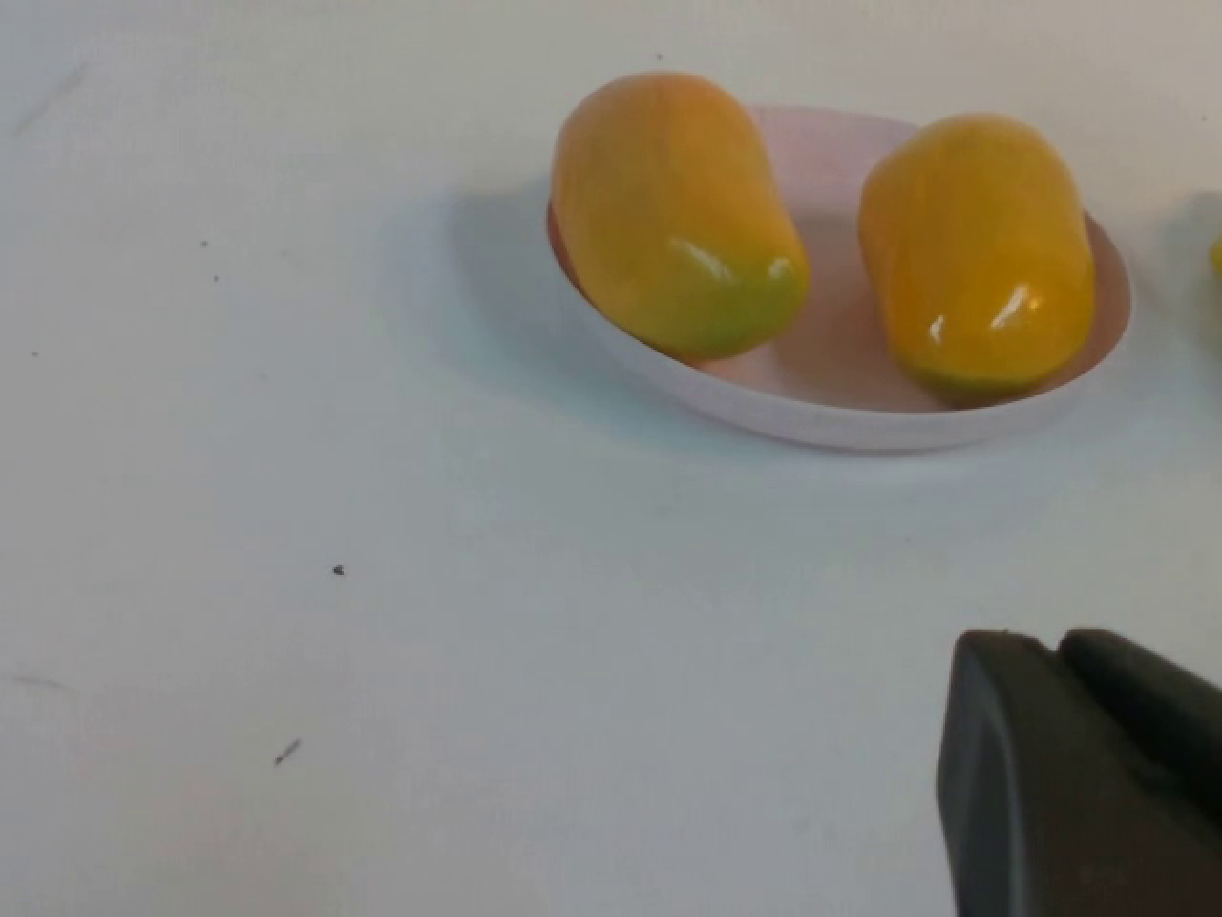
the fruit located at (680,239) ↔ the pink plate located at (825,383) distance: 3 inches
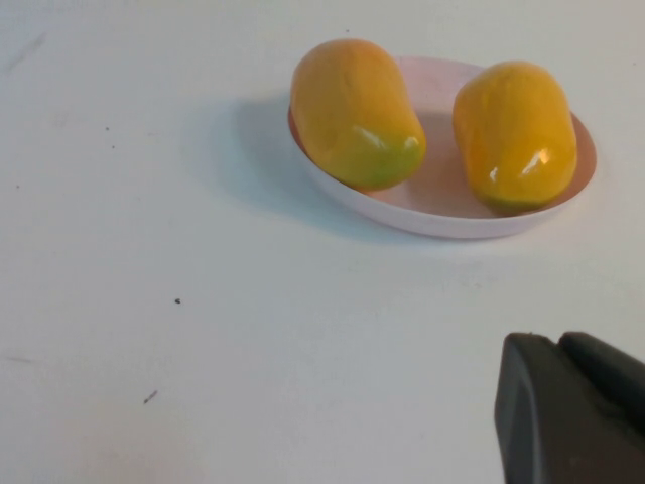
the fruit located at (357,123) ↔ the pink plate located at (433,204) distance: 3 inches
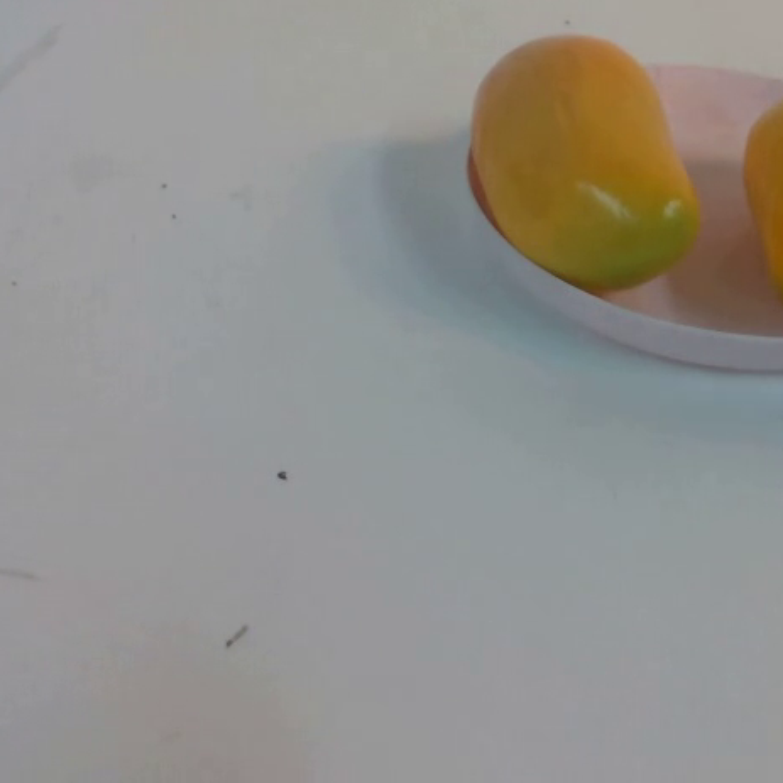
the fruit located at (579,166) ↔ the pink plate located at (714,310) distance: 3 inches
